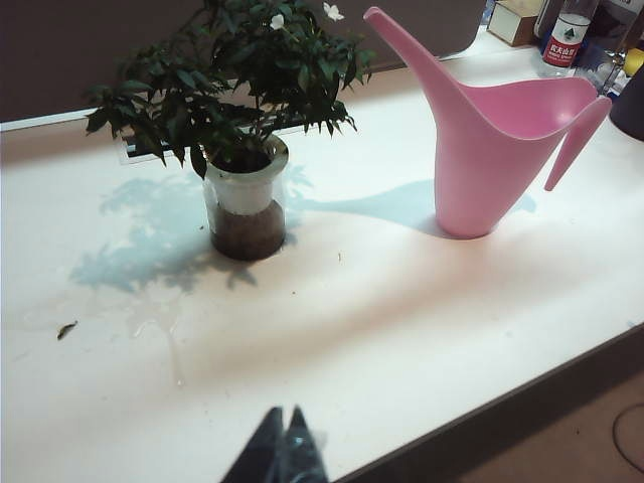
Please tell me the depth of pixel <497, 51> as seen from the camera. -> 114.7 cm
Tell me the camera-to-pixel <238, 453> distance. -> 44.1 cm
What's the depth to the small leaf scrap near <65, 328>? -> 52.0 cm
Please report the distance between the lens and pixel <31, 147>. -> 74.2 cm
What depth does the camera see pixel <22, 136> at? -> 76.2 cm
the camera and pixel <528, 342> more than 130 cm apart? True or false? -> false
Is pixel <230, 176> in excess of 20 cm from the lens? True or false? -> true
